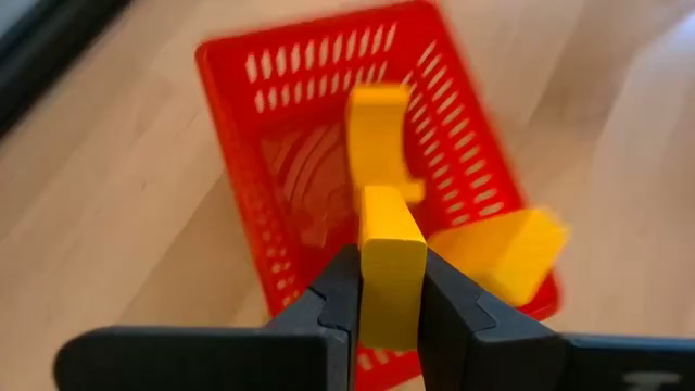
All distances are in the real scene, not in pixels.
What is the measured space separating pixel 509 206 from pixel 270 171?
0.125 meters

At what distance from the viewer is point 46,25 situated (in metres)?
0.182

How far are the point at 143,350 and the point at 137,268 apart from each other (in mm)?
172

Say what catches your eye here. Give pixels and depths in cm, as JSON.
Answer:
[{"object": "wedge", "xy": [508, 255], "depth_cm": 11.1}, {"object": "yellow block", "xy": [392, 261], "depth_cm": 7.7}, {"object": "red bin", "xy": [315, 163], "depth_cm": 20.4}]

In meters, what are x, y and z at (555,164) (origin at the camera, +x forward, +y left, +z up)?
(0.228, -0.134, 0.022)

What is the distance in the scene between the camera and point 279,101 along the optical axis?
189mm

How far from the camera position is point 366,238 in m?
0.078

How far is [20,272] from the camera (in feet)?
0.560

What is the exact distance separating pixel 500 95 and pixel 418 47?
0.280ft

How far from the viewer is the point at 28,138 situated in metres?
0.184

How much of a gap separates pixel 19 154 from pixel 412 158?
0.692 feet

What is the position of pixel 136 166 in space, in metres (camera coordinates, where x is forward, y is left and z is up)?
(0.190, 0.117, 0.018)

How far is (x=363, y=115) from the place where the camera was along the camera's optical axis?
7.12 inches

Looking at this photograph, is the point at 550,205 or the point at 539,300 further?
the point at 550,205

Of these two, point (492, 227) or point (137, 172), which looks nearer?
point (492, 227)

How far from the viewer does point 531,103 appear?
234mm

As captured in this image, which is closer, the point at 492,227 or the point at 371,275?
the point at 371,275

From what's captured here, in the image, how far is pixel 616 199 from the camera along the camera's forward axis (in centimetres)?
22.9
